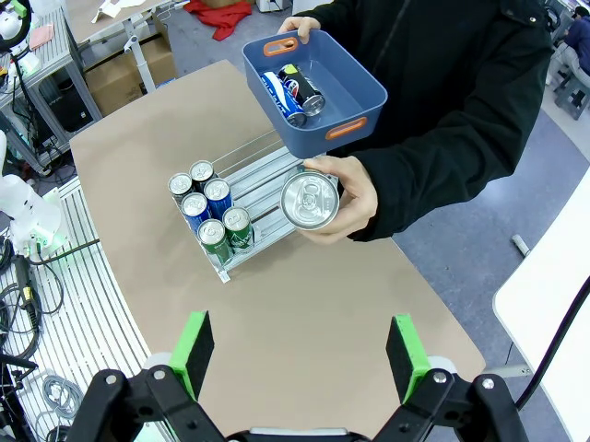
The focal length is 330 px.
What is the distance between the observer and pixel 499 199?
6.237 ft

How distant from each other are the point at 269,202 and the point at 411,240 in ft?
4.002

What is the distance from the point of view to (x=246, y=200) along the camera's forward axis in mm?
784

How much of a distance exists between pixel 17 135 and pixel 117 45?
92.2 cm

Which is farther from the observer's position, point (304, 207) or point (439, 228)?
point (439, 228)

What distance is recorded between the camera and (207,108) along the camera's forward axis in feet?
3.002

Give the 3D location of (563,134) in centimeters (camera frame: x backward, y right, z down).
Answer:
(-223.6, 249.9, -88.5)

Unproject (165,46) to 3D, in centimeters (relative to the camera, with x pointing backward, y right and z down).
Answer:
(-179.8, -82.7, -118.9)

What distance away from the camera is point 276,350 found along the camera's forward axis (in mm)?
648

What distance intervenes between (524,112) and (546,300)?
55.1cm

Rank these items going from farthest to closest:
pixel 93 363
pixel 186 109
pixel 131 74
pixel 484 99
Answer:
1. pixel 131 74
2. pixel 186 109
3. pixel 93 363
4. pixel 484 99

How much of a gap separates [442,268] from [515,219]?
0.720 metres

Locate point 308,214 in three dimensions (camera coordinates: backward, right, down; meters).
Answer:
(-0.355, 0.016, -0.018)

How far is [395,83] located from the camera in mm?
618

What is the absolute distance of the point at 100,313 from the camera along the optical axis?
785 millimetres

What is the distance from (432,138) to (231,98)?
65.6 centimetres

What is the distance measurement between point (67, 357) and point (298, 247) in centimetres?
71.6

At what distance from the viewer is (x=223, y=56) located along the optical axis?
2.279 meters

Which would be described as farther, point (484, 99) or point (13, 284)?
point (13, 284)

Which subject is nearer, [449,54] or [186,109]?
[449,54]

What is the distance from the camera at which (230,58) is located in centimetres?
227.0

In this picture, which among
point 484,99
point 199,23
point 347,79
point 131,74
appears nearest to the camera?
point 484,99

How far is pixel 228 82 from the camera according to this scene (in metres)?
0.963
